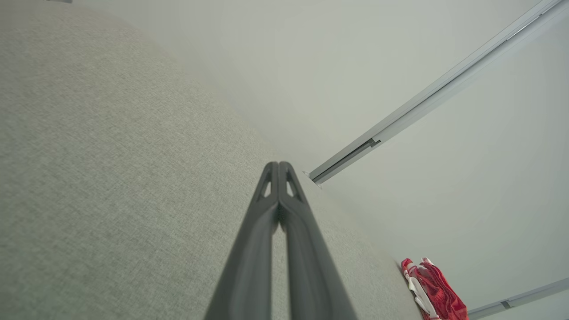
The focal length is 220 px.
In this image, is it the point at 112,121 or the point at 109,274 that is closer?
the point at 109,274

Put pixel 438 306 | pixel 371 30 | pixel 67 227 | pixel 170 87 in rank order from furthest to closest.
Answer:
pixel 371 30 → pixel 438 306 → pixel 170 87 → pixel 67 227

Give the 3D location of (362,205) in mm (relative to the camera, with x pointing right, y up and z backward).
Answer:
(306, -195, -842)

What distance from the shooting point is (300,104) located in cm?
69.2

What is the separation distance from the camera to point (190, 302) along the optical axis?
0.17m

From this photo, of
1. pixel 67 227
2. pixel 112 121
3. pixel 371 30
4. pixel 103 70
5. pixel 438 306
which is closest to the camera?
pixel 67 227

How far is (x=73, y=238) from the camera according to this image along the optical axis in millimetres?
141

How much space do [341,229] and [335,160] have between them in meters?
0.38

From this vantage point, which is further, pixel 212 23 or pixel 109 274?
pixel 212 23

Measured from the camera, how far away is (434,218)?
2.694 feet

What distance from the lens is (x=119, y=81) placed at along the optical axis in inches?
9.99

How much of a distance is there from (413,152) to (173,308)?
2.510ft

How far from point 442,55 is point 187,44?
72.7 cm

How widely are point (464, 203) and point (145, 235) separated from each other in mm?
983

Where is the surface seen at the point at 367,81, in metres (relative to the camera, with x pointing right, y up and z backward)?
(0.245, 0.214, -0.632)

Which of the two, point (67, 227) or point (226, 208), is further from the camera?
point (226, 208)

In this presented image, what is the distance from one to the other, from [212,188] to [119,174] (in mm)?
90

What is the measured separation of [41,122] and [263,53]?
56.1 cm

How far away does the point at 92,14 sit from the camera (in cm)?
31.1

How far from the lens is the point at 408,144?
70.4cm

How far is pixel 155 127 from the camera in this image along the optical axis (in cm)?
24.8

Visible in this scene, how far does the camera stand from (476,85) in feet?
1.96

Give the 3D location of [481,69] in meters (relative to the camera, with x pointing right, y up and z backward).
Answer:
(0.546, 0.235, -0.577)
